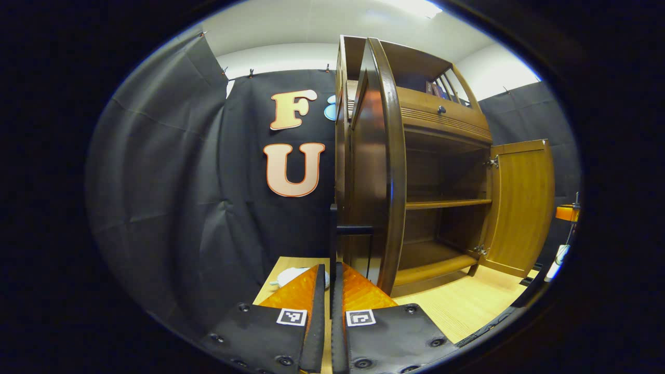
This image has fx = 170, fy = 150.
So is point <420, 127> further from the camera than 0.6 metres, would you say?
no
